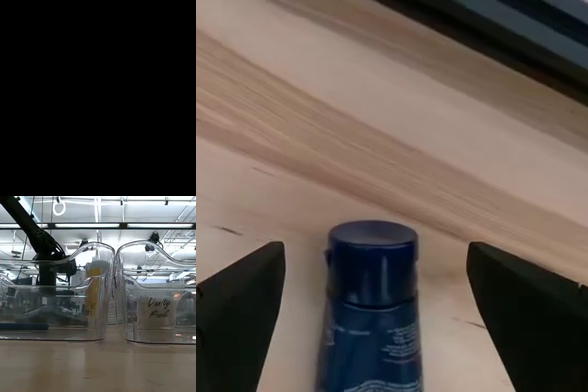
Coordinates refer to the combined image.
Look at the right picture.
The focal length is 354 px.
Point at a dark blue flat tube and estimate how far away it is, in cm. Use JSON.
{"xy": [371, 317], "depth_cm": 10.2}
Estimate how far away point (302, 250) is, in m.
0.125
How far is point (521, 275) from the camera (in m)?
0.081
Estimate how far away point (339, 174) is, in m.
0.124
